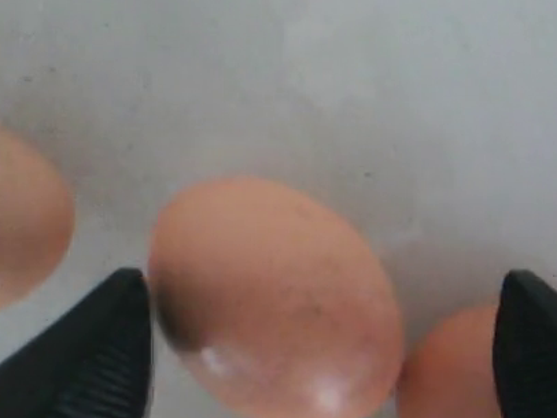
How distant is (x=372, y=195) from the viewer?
0.17 m

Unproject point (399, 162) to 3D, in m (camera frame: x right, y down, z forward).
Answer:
(0.030, -0.011, 0.163)

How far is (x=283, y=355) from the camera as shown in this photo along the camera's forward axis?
115 millimetres

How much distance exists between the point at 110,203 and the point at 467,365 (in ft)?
0.28

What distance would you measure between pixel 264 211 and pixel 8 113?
0.223ft

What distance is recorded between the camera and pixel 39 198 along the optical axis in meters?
0.13

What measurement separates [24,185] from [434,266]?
0.10 m

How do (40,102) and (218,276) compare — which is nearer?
(218,276)

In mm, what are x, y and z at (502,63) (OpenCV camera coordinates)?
(55, -35, 159)

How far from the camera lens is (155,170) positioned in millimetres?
160

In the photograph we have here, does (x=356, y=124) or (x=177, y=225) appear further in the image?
(x=356, y=124)

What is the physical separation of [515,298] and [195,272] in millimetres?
53

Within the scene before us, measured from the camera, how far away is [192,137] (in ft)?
0.52

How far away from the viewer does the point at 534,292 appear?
0.349ft

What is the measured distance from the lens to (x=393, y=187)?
16.4 cm

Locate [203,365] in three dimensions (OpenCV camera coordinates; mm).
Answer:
(-13, 26, 121)

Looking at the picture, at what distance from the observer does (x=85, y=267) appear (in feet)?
0.54

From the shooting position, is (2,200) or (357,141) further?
(357,141)

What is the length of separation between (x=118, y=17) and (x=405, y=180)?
0.08 m

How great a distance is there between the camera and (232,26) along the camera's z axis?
15.3cm
